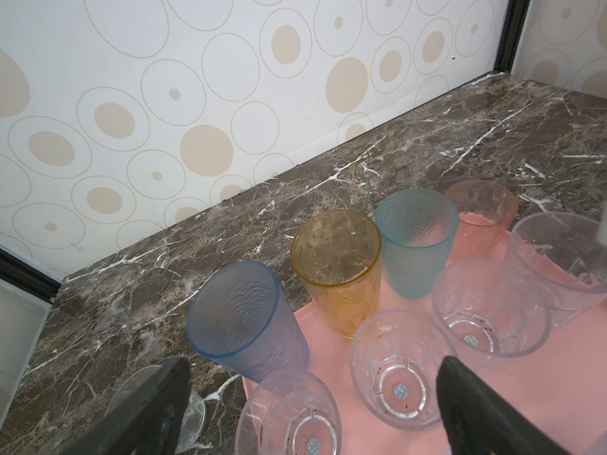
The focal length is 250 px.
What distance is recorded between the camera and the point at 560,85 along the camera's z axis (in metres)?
0.568

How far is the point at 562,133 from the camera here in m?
0.426

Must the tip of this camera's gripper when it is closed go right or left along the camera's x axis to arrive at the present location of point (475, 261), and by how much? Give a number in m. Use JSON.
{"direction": "right", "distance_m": 0.161}

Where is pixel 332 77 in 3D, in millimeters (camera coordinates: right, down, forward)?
(65, -302, 549)

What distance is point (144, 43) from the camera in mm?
420

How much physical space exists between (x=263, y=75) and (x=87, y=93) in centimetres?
29.4

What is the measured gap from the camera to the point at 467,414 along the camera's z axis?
0.076 meters

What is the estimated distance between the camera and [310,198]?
504 mm

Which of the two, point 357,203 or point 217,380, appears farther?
point 357,203

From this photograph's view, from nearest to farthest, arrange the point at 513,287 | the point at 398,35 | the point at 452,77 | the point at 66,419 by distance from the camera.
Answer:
the point at 513,287 → the point at 66,419 → the point at 398,35 → the point at 452,77

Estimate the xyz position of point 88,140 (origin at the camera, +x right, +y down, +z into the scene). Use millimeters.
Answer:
(-380, -145, 468)

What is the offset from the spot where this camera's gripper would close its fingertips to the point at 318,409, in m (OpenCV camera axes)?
(0.014, 0.130, 0.178)

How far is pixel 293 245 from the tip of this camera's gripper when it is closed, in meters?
0.154

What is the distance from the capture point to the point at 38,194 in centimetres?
48.8

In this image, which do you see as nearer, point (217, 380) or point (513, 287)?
point (513, 287)

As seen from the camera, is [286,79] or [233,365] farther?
[286,79]

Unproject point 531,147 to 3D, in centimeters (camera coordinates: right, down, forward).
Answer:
(39.5, -13.0, 42.7)

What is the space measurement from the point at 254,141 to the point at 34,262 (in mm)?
516

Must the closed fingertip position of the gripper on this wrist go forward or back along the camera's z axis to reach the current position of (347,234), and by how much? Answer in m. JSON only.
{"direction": "forward", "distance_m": 0.170}

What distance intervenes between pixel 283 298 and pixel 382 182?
1.092ft

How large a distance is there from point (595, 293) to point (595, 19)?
2.016 feet

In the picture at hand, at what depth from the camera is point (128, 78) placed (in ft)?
1.437

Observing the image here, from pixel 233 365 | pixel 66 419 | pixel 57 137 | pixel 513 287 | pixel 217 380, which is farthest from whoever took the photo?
pixel 57 137

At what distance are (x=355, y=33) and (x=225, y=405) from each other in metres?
0.633

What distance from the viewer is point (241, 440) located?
0.201m

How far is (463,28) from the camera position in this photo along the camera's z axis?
22.76 inches

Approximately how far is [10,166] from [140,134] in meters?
0.207
